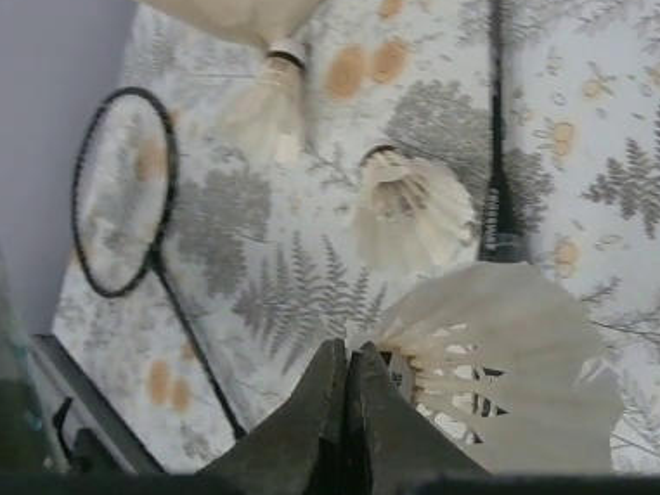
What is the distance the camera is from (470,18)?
1.265 ft

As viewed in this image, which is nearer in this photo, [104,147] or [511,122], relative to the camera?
[511,122]

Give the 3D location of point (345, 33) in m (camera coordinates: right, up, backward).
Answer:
(0.011, 0.145, -0.466)

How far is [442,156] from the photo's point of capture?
0.38 metres

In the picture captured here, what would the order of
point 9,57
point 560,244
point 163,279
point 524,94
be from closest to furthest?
point 560,244 → point 524,94 → point 163,279 → point 9,57

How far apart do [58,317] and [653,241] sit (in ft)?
2.18

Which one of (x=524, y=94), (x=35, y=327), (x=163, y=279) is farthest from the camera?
(x=35, y=327)

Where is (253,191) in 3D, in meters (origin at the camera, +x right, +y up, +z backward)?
(-0.057, 0.042, -0.519)

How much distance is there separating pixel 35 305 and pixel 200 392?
1.255 ft

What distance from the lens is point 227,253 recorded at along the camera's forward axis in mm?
530

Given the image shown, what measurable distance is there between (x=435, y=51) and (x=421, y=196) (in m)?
0.09

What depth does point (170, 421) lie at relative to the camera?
554 mm

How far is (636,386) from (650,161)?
0.10m

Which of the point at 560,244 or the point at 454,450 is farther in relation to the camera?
the point at 560,244

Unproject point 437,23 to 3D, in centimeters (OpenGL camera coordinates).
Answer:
(6.4, 13.3, -40.4)

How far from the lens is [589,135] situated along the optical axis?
0.32 meters

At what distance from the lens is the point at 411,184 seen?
37.3 cm

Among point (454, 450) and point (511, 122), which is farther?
point (511, 122)

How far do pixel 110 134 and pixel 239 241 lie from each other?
11.64 inches

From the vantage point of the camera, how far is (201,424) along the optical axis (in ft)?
1.70

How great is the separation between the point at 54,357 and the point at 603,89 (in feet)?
2.10

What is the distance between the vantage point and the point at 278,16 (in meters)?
0.50

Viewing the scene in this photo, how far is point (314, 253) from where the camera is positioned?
1.488 ft
